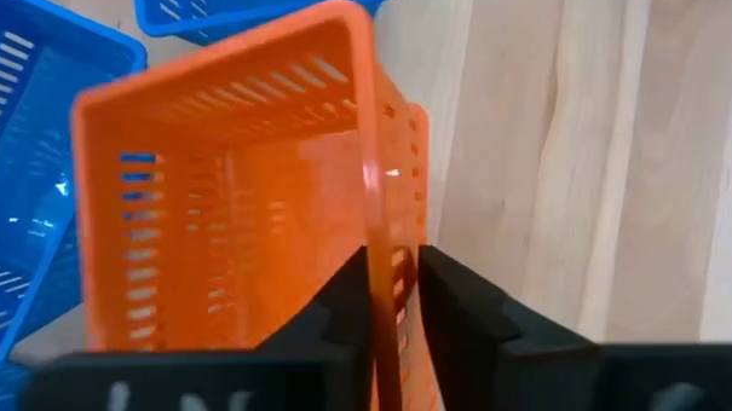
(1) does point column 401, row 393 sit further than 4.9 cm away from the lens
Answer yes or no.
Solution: yes
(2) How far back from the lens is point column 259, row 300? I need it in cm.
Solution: 17.5 cm
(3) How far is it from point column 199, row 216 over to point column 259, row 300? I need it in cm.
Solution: 4.5 cm
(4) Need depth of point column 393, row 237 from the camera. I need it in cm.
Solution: 8.9 cm
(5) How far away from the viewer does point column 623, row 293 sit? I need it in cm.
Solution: 21.6 cm
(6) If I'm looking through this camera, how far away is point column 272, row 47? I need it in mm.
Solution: 102 mm
